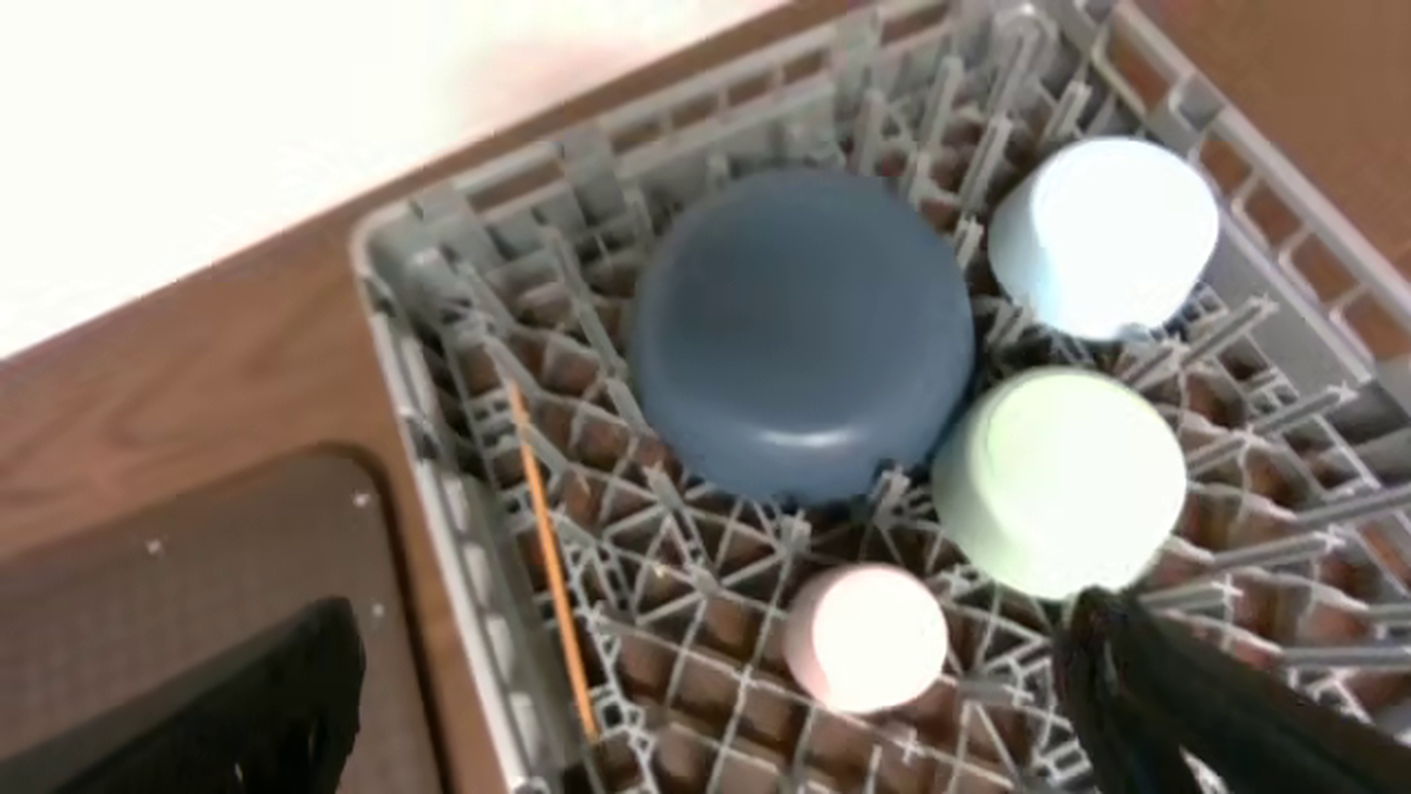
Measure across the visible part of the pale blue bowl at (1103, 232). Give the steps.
Physical size ≈ 11.0 cm
Edge pixels: (1036, 167), (1178, 309)
Apparent size = sqrt((1178 - 1036)^2 + (309 - 167)^2) = 201 px
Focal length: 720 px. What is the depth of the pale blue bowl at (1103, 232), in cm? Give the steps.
Distance = focal length * physical size / apparent size = 720 * 11.0 / 201 = 39.4 cm
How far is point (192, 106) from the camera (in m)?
0.441
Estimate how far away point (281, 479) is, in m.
0.472
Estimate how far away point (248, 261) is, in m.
0.542
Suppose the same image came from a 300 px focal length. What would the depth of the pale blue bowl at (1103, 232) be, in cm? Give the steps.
Distance = focal length * physical size / apparent size = 300 * 11.0 / 201 = 16.4 cm
